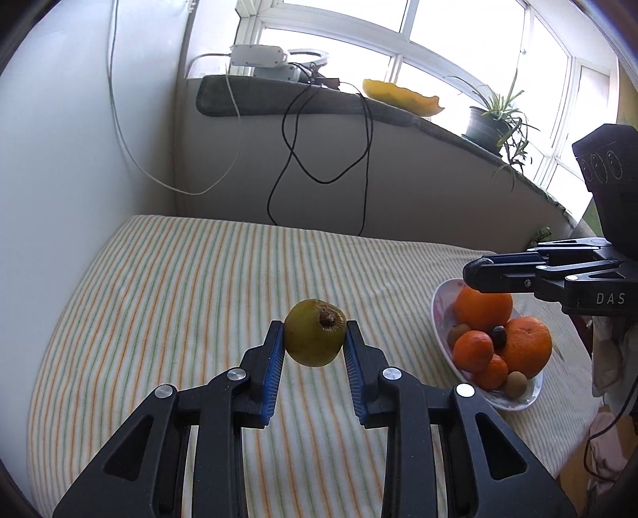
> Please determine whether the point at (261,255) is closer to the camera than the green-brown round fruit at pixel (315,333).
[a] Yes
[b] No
b
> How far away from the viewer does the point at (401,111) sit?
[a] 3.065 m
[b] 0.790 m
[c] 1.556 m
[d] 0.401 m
d
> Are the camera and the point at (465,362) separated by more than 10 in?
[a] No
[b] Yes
a
